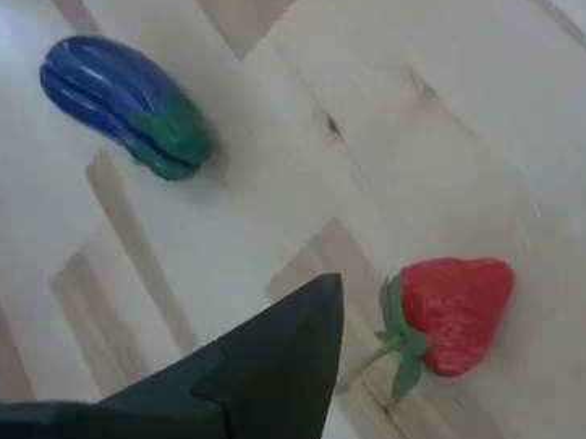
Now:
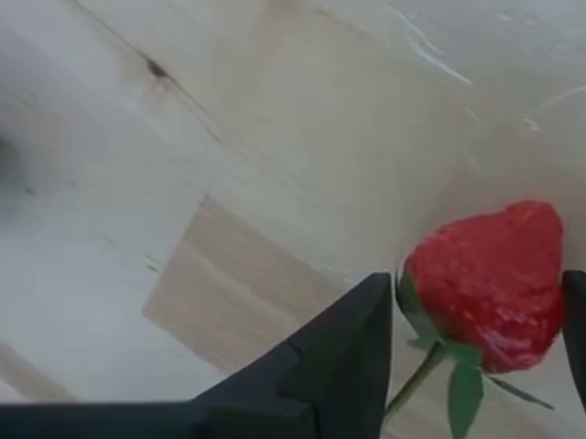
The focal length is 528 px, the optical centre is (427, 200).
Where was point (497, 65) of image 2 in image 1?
[560, 175]
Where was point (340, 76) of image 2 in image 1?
[449, 158]
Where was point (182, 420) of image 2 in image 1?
on the gripper
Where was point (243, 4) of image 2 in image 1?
[400, 97]
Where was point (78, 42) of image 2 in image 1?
[291, 98]
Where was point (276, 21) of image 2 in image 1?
[417, 112]
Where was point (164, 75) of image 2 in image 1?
[336, 131]
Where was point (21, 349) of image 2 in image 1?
[177, 291]
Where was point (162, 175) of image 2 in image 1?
[311, 195]
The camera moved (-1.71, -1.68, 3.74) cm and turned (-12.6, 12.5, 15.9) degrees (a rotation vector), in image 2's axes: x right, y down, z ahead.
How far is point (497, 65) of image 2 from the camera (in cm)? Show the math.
Same point in image 1: (560, 175)
Lens distortion: small
Corrected for the turn = (560, 175) rotated by (12.6, -12.5, -15.9) degrees = (418, 38)
Shift in x = 418 − 497 = -79 px
Pixels from centre = 418 − 427 = -9 px
Depth = (focal length × move right − pixels from centre × move ahead) / shift = (528 × (-1.71) − (-9) × 3.74) / (-79) = (-902.88 − (-33.66)) / (-79) = -869.22 / (-79) = 11.0 cm
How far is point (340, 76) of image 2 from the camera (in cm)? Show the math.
Same point in image 1: (449, 158)
Lens distortion: small
Corrected for the turn = (449, 158) rotated by (12.6, -12.5, -15.9) degrees = (302, 48)
Shift in x = 302 − 340 = -38 px
Pixels from centre = 302 − 427 = -125 px
Depth = (focal length × move right − pixels from centre × move ahead) / shift = (528 × (-1.71) − (-125) × 3.74) / (-38) = (-902.88 − (-467.5)) / (-38) = -435.38 / (-38) = 11.5 cm
